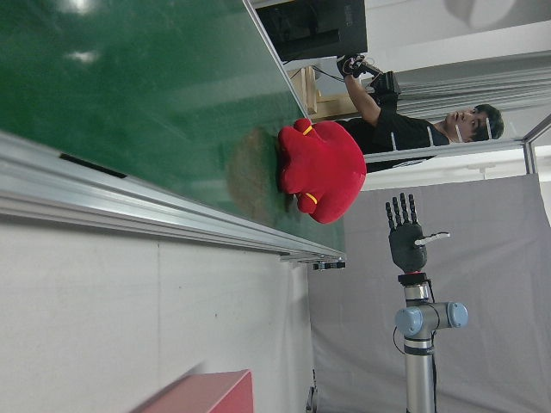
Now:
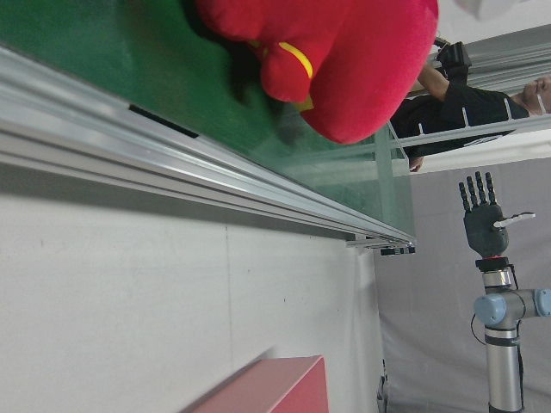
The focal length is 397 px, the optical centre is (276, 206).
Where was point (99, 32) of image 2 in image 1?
[34, 90]
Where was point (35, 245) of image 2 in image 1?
out of view
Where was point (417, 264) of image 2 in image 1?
[347, 278]
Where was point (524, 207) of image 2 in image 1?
[442, 227]
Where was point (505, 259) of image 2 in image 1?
[424, 274]
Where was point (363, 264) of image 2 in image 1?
[296, 278]
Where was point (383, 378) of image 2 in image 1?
[313, 388]
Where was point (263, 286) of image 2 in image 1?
[194, 302]
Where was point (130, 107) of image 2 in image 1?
[61, 156]
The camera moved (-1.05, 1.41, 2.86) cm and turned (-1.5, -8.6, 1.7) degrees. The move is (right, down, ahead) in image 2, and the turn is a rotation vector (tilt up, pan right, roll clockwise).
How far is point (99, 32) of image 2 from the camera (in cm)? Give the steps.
Match in image 1: (34, 90)
Lens distortion: small
With the camera's turn undone = (34, 90) rotated by (1.5, 8.6, -1.7) degrees = (105, 94)
Parallax in y = 94 - 32 = 62 px
Pixels from centre = 94 - 206 = -112 px
Depth = (focal length · move down - pixels from centre · move ahead) / parallax = (397 · 1.41 - (-112) · 2.86) / 62 = (559.77 - (-320.32)) / 62 = 880.09 / 62 = 14.2 cm
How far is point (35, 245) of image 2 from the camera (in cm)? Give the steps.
Match in image 1: out of view, so can't triangulate
Estimated depth ≈ 31.9 cm
